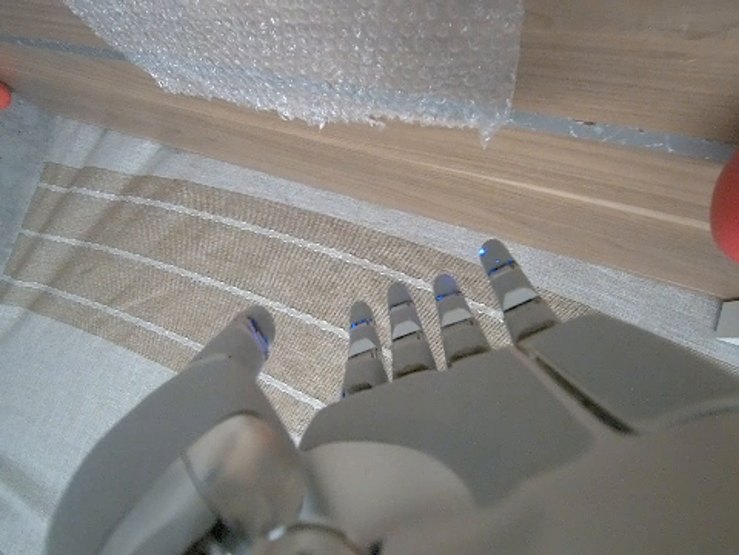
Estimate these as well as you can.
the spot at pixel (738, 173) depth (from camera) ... 0.187 m
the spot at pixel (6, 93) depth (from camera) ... 0.674 m
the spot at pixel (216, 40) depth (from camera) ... 0.282 m
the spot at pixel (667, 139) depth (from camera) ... 0.232 m
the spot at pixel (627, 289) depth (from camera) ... 0.457 m
